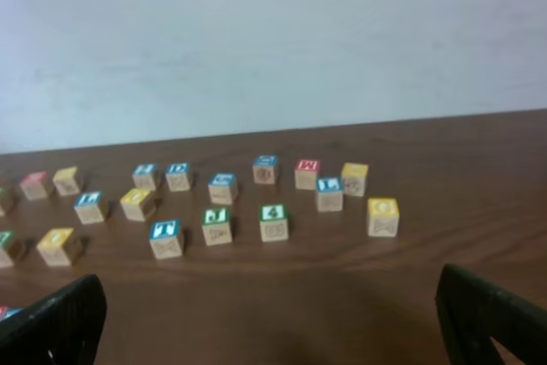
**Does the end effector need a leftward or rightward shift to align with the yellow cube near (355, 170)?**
right

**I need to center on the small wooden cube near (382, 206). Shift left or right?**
right

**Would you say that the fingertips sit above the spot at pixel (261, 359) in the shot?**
yes

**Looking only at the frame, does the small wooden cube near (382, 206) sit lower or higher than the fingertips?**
higher

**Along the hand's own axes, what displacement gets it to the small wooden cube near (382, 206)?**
12.9 cm to the right / 10.3 cm down / 24.4 cm forward

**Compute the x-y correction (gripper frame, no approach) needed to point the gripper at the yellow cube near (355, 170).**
11.7 cm to the right / 9.4 cm down

